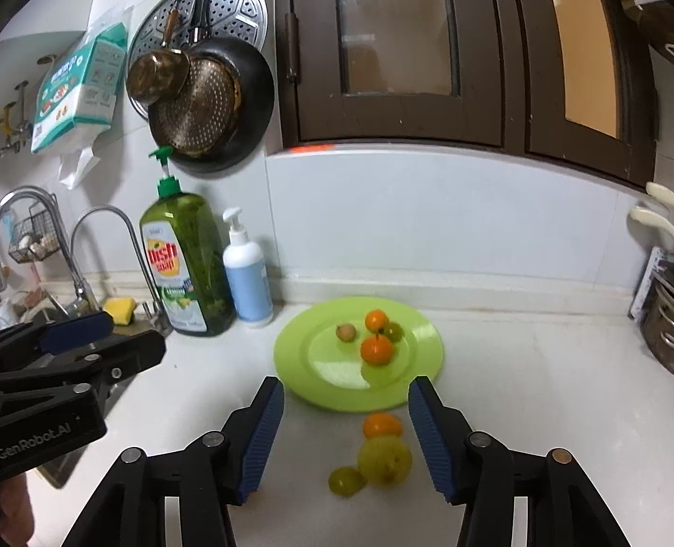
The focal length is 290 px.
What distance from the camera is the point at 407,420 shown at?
0.284 meters

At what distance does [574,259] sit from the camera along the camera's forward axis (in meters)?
0.391

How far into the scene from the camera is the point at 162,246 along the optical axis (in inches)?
14.09

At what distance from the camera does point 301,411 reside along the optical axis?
1.002ft

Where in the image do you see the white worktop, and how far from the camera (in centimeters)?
[533,381], 30.4 centimeters

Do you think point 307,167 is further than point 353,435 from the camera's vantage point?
Yes

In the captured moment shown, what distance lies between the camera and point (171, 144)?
14.78 inches

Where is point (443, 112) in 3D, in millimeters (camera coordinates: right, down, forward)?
(166, -262, 399)

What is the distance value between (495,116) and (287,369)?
496mm

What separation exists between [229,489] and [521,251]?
49.0 cm

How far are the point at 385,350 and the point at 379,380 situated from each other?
0.037 m

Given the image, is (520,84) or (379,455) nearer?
(379,455)

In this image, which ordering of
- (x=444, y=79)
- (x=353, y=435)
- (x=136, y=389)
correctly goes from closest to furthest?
1. (x=353, y=435)
2. (x=136, y=389)
3. (x=444, y=79)

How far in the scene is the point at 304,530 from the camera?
180mm

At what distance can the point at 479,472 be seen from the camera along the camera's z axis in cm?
5.7

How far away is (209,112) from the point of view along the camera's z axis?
34.4 cm

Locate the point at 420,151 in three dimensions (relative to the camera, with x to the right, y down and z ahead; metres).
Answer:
(0.115, -0.174, 0.379)

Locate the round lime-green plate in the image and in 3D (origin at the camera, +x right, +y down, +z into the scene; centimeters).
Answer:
(294, 357), at (-5.5, 10.8, 36.6)

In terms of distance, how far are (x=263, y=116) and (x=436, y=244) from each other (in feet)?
1.045
